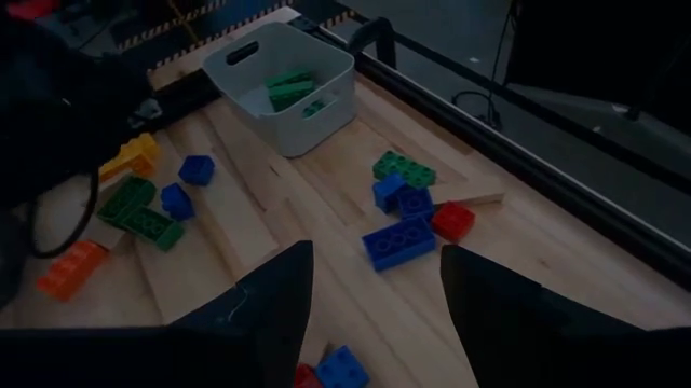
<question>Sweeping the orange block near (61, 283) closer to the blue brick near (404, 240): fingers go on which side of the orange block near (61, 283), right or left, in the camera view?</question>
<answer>left</answer>
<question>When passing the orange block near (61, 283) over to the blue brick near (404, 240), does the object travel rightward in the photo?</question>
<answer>yes</answer>
